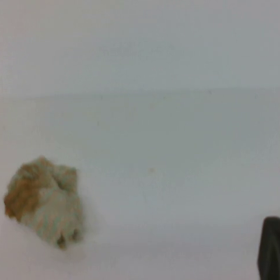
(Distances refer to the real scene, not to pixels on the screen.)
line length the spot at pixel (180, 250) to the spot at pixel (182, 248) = 0.3 cm
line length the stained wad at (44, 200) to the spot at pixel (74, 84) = 29.8 cm
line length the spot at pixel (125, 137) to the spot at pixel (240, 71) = 22.8 cm
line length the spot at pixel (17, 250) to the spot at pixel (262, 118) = 40.2 cm
